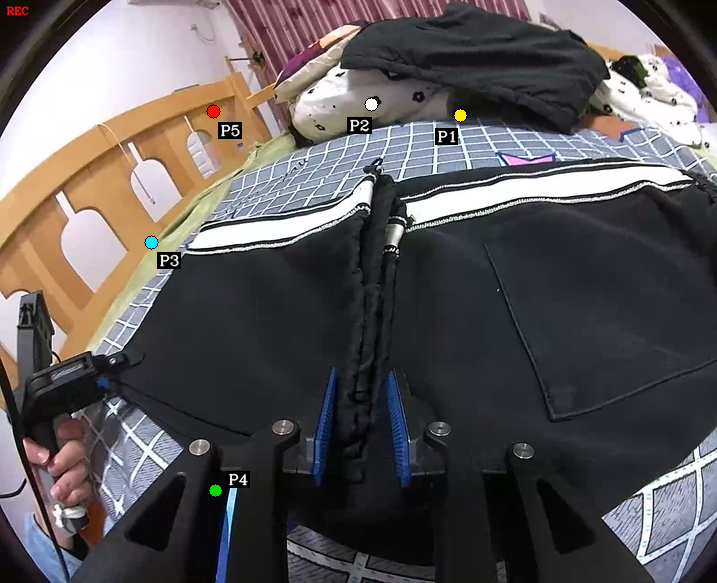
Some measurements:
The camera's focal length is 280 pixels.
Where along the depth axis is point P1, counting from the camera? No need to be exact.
approx. 42 centimeters

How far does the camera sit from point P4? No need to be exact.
approx. 6 centimeters

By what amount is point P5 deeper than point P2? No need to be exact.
approx. 23 centimeters

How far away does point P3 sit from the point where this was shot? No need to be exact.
approx. 52 centimeters

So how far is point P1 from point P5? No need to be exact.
approx. 85 centimeters

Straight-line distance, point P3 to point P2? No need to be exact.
approx. 60 centimeters

